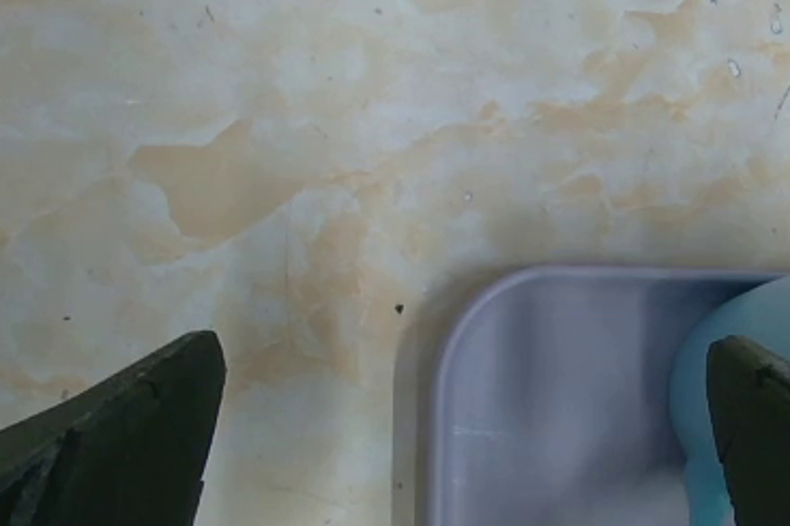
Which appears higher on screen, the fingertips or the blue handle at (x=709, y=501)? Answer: the fingertips
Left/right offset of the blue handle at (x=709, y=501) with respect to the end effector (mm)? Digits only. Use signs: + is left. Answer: -65
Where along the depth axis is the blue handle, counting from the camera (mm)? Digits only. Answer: 221
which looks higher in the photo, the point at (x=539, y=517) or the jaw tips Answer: the jaw tips
